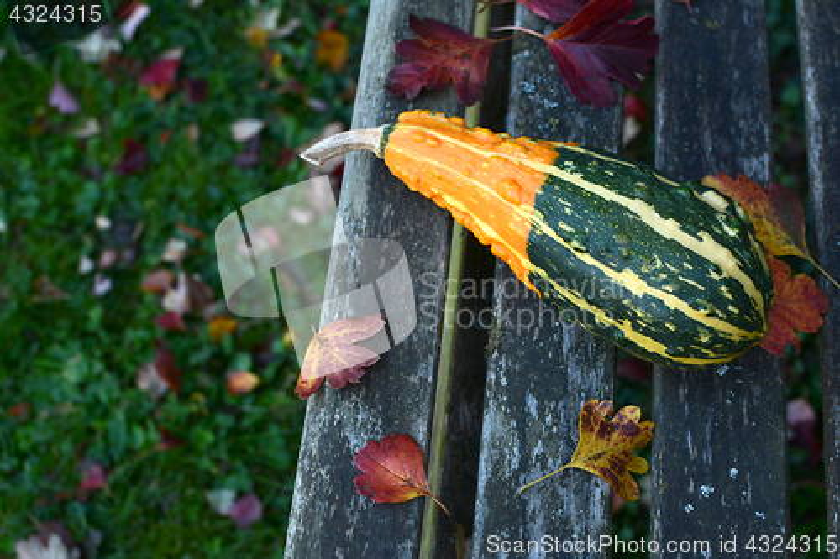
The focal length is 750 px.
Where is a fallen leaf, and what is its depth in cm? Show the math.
Location: (610, 447)
Edges: (603, 479), (612, 403)
Span in pixels = sqrt((612 - 603)^2 + (479 - 403)^2) = 77 px
Actual span: about 3.2 cm
Depth = focal length * actual span / span in pixels = 750 * 3.2 / 77 = 31.2 cm
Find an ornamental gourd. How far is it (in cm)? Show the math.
Location: (592, 232)
Edges: (330, 138), (766, 319)
Span in pixels = sqrt((766 - 330)^2 + (319 - 138)^2) = 472 px
Actual span: about 19.2 cm
Depth = focal length * actual span / span in pixels = 750 * 19.2 / 472 = 30.5 cm
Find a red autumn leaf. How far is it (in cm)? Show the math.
Location: (768, 212)
Edges: (718, 173), (812, 261)
Span in pixels = sqrt((812 - 718)^2 + (261 - 173)^2) = 129 px
Actual span: about 5.8 cm
Depth = focal length * actual span / span in pixels = 750 * 5.8 / 129 = 33.7 cm
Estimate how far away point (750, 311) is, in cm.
29.6
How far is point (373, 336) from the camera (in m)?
0.338
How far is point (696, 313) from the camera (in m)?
0.293
